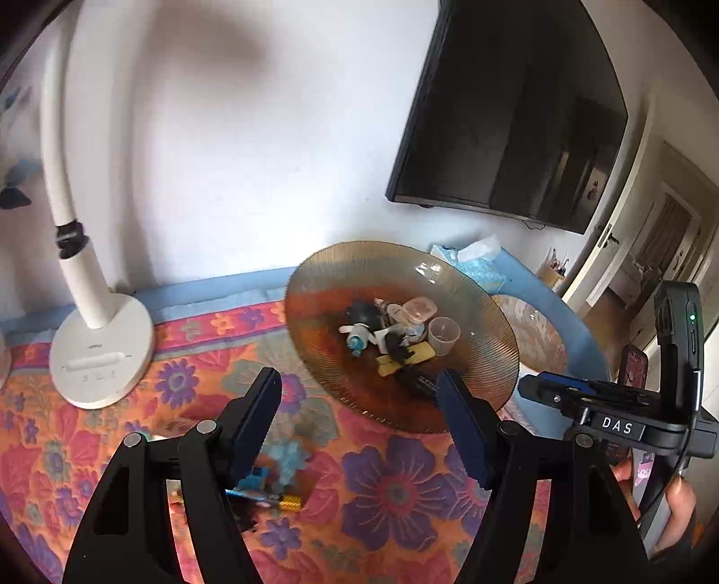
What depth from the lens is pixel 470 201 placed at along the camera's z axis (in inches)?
13.97

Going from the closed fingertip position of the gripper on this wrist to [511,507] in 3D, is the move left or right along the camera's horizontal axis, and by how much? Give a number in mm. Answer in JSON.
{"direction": "right", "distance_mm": 36}

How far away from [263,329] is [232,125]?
0.241m

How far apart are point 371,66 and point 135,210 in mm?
341

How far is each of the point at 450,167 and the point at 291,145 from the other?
0.198 metres

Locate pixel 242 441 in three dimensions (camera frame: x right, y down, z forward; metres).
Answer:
(-0.034, 0.042, 0.070)

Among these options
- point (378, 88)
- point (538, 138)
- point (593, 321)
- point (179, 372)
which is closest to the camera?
point (179, 372)

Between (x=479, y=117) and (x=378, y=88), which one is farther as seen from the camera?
(x=378, y=88)

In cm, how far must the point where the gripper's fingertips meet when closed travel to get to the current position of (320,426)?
14.1

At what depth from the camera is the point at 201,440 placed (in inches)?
2.49

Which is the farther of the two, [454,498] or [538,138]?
[538,138]

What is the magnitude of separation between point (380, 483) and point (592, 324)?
2397 millimetres

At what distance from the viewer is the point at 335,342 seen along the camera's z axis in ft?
1.029

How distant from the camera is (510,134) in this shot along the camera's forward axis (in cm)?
29.3

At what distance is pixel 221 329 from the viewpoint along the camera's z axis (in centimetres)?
28.8

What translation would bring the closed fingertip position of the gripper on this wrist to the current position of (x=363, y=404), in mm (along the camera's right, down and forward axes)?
(7, 63, 114)

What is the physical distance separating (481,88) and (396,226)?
0.280m

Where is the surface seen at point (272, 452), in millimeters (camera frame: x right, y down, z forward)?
(-73, 133, 208)

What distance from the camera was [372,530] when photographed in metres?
0.171

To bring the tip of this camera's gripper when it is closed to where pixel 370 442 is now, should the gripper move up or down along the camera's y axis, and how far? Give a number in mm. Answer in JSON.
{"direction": "down", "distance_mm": 100}

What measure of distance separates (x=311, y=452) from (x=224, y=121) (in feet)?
1.150

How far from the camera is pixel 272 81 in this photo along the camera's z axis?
22.5 cm

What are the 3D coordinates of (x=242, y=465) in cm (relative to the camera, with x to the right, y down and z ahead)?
(-3.4, 4.9, 6.7)

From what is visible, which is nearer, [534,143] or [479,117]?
[479,117]

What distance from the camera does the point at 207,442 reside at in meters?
0.063

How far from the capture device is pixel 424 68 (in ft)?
0.673

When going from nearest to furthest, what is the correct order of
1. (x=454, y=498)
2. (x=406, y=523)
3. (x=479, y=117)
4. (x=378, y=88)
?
(x=406, y=523)
(x=454, y=498)
(x=479, y=117)
(x=378, y=88)
